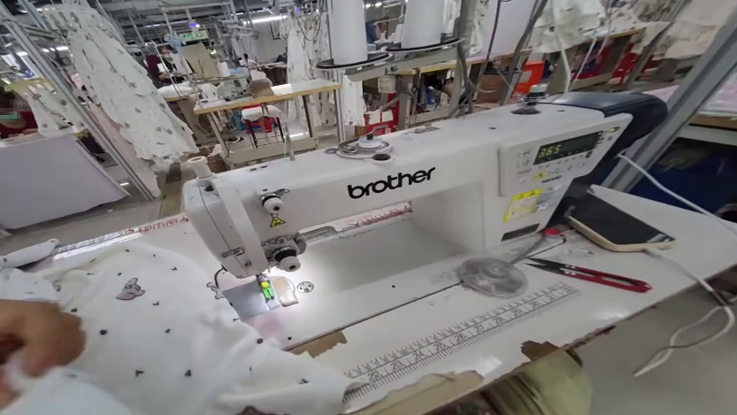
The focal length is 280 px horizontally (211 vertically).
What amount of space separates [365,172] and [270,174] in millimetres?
86

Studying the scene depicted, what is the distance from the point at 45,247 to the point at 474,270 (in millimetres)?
774

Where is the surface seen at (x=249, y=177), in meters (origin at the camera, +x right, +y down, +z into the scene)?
(-0.108, -0.037, 0.235)

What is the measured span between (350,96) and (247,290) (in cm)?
257.5

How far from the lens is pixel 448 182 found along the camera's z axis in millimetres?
308

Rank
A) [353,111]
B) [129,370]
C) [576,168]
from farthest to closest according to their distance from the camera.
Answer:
[353,111] → [576,168] → [129,370]

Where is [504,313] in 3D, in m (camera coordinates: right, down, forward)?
(0.142, 0.153, 0.346)

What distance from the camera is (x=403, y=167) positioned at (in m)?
0.27

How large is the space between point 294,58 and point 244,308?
2.88 meters

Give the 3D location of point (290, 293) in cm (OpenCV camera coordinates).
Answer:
(-10.2, 15.0, 34.9)

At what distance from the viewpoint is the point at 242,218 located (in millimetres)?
213

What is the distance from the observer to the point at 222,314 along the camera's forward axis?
30.7 centimetres

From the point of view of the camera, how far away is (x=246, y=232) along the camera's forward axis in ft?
0.73

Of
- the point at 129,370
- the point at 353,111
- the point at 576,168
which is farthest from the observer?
the point at 353,111

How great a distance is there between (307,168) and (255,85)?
2.13 meters

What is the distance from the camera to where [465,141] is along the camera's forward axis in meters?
0.29

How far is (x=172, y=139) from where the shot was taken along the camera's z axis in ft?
6.13

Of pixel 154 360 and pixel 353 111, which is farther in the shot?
pixel 353 111

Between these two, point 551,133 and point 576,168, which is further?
point 576,168

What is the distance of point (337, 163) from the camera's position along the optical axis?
10.17 inches

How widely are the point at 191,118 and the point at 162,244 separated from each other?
333.8 centimetres

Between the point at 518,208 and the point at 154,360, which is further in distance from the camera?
the point at 518,208

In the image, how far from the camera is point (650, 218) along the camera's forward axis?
512 millimetres
